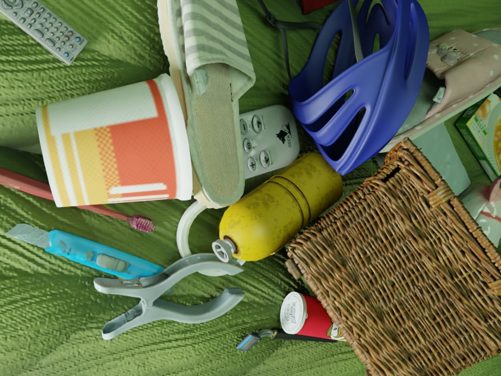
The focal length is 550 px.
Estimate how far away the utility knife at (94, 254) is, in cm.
57.9
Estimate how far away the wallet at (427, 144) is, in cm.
72.8
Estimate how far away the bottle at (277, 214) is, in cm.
61.5
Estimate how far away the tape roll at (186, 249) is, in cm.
63.4
